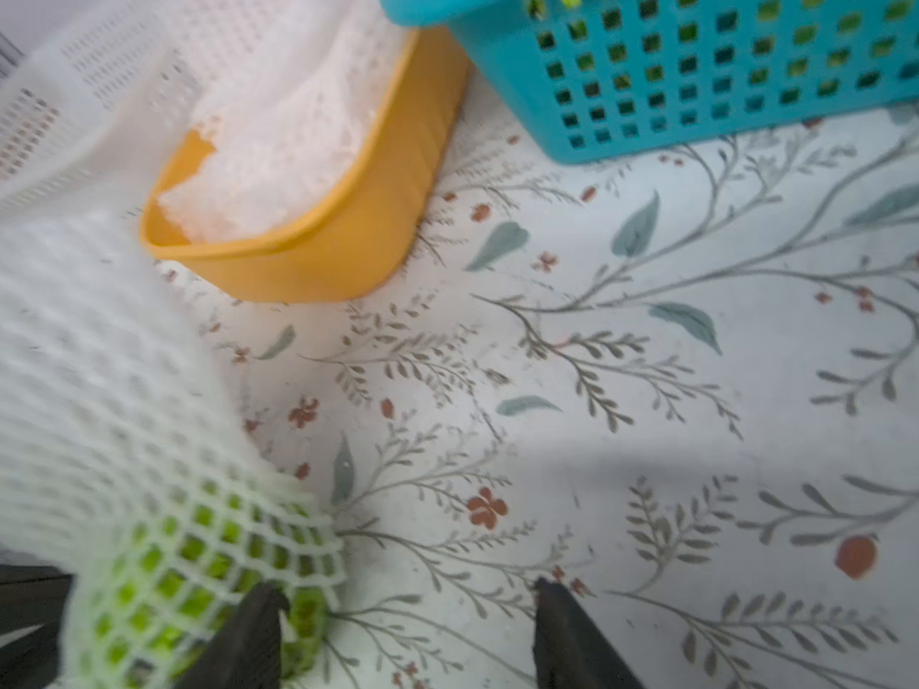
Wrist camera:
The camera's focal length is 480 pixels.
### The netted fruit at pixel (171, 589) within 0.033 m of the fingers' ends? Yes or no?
no

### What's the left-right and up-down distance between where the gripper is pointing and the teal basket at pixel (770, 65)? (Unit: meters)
right: 0.124 m, up: 0.092 m

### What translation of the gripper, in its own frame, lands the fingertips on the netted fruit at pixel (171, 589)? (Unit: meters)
left: 0.062 m, down: 0.022 m, forward: 0.022 m

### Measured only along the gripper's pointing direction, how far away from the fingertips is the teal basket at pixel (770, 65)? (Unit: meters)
0.127 m

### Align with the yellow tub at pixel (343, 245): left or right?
left

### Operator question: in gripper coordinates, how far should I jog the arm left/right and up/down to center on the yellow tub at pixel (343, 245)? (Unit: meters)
left: 0.031 m, up: 0.025 m

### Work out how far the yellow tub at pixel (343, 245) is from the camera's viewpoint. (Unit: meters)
0.220 m

